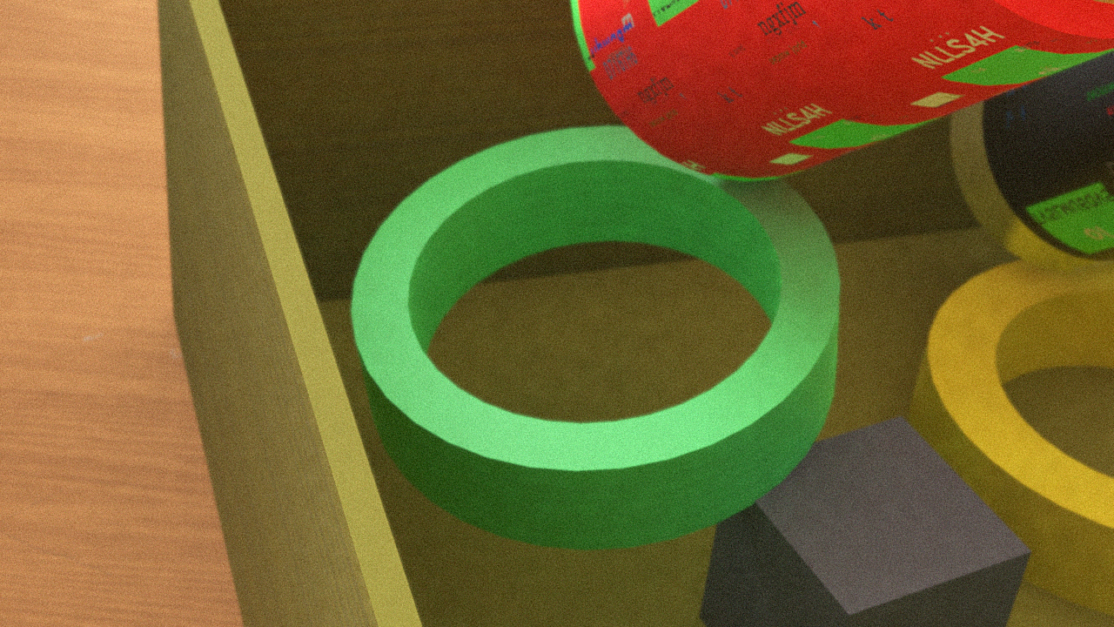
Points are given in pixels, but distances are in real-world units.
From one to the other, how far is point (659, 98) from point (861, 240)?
0.165m

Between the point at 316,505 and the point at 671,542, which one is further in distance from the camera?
the point at 671,542

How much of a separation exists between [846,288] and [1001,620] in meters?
0.145

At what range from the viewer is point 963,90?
0.307 m

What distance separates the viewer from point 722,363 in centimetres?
46.4

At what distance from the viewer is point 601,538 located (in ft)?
1.161

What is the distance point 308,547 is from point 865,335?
234 millimetres

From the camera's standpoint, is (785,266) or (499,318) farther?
(499,318)

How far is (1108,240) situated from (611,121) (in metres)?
0.124

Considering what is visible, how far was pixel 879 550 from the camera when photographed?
0.353 m

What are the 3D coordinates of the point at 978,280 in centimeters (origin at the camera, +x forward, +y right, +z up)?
(46.1, 10.6, 0.8)

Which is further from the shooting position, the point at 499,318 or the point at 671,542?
the point at 499,318

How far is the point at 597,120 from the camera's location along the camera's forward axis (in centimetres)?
46.1

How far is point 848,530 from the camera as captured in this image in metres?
0.357

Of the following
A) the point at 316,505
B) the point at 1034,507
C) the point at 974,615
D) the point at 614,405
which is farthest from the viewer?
the point at 614,405

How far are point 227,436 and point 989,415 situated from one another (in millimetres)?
171

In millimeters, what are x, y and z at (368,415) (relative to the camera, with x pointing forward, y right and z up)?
(437, -45, -24)

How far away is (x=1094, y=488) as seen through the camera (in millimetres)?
402

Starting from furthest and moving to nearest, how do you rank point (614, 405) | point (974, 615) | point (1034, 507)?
point (614, 405), point (1034, 507), point (974, 615)

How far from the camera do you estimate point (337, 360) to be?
45.2cm

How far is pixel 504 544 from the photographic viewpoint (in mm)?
406

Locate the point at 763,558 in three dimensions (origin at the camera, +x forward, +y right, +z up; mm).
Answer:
(363, 41, -48)

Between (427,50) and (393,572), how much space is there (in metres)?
0.221
